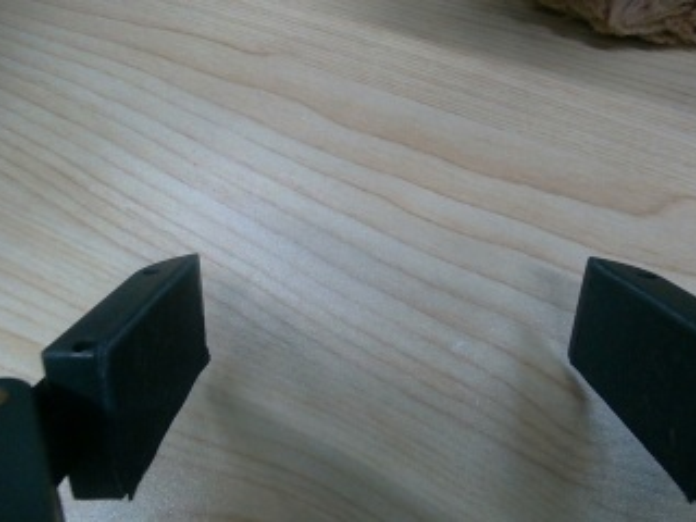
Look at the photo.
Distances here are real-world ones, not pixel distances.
Q: distance between the spot at (x=233, y=201) and the spot at (x=253, y=233)? Reply in plain English. Straight-line distance, the spot at (x=233, y=201) to the spot at (x=253, y=233): 0.5 inches.
Q: distance between the spot at (x=444, y=155) and the spot at (x=355, y=188)? Reply in plain English. Straight-line distance, the spot at (x=444, y=155) to the spot at (x=355, y=188): 1.1 inches.
Q: distance between the spot at (x=629, y=359) and the spot at (x=179, y=427)? Reply in plain English. Straight-line distance, the spot at (x=629, y=359) to the spot at (x=179, y=427): 3.5 inches.
What distance is the spot at (x=179, y=427) from the camera at? Use a full sentence. The spot at (x=179, y=427) appears at a camera distance of 4.0 inches.
Is the spot at (x=355, y=188) out past 7 inches from the camera? No
At what distance from the camera does the spot at (x=77, y=388) appear? Use a full sentence. Seen from the camera, the spot at (x=77, y=388) lies at a depth of 2.4 inches.
